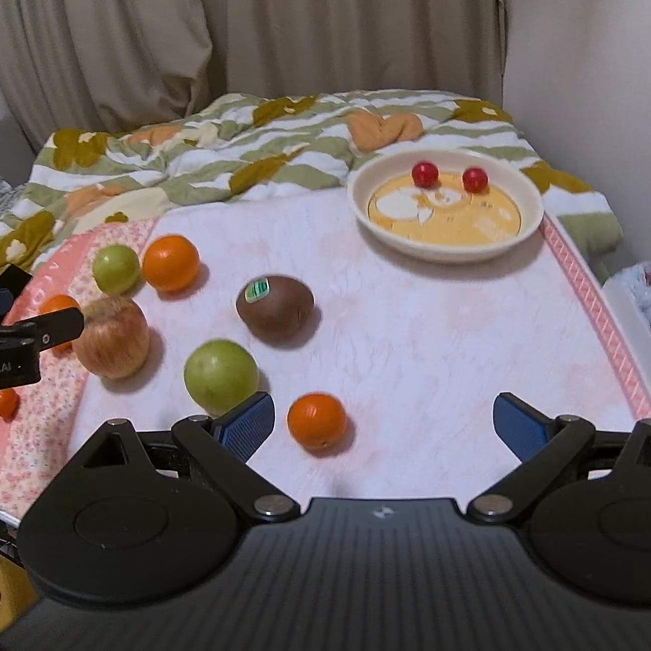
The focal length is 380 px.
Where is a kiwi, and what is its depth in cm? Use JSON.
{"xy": [275, 309], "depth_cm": 26.3}
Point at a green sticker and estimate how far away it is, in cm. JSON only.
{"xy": [257, 289], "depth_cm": 26.8}
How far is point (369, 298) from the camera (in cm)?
31.3
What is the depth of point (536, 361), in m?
0.266
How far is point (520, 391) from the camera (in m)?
0.251
